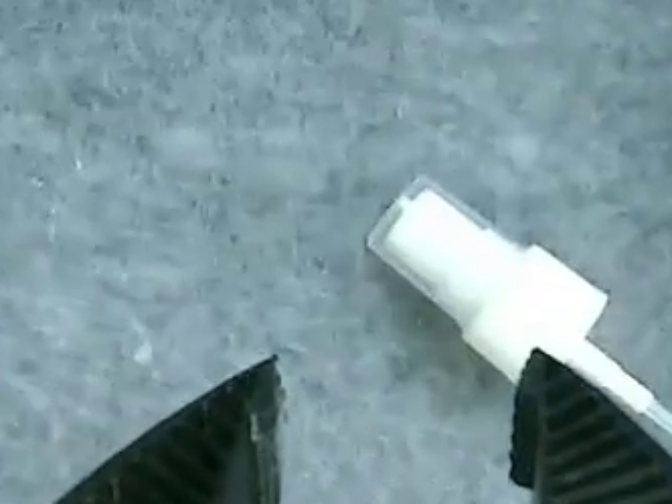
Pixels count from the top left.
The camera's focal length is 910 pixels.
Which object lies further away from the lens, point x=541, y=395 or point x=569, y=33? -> point x=569, y=33
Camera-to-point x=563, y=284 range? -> 0.168 meters
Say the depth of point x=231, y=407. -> 0.120 meters
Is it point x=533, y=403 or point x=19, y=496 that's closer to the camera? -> point x=533, y=403
